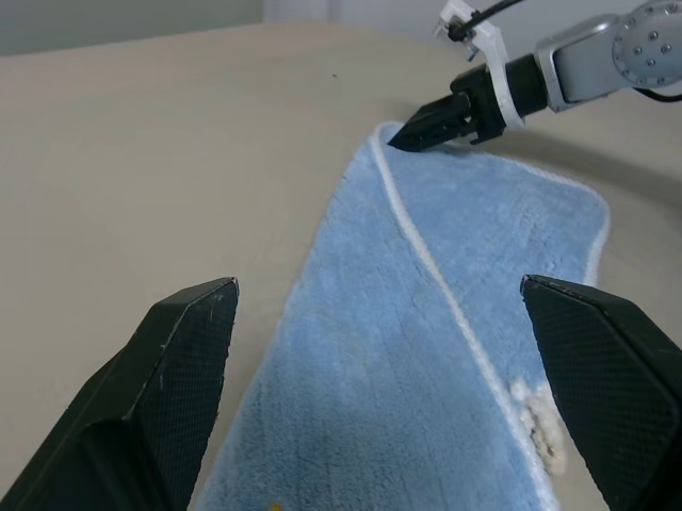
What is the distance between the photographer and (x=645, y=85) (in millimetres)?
304

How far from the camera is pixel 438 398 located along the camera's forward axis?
183mm

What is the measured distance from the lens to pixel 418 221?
0.947 feet

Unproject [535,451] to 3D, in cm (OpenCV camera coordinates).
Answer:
(8.0, 8.1, 17.2)

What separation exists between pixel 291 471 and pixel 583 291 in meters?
0.121

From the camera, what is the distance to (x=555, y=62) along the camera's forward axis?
32.5 centimetres

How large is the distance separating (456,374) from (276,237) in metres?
0.139

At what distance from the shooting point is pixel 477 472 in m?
0.163

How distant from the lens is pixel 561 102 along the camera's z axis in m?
0.339

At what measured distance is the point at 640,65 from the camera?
0.972 feet

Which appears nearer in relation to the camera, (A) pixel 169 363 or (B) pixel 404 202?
(A) pixel 169 363

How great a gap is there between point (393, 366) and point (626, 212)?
26.0cm

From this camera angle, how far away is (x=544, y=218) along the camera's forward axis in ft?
1.002

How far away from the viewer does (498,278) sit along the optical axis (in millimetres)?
247

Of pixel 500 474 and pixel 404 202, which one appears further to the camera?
pixel 404 202

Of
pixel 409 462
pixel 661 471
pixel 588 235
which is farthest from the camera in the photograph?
pixel 588 235

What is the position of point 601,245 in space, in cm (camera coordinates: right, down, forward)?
(18.4, -0.8, 29.3)

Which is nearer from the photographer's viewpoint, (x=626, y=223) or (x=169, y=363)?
(x=169, y=363)

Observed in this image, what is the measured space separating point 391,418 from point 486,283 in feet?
0.348

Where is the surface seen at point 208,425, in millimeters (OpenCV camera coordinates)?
(-26, 33, 81)

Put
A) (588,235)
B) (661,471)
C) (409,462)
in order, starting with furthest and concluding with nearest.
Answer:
(588,235) → (409,462) → (661,471)

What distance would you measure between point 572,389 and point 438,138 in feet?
1.061

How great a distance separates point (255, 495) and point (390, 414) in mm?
61
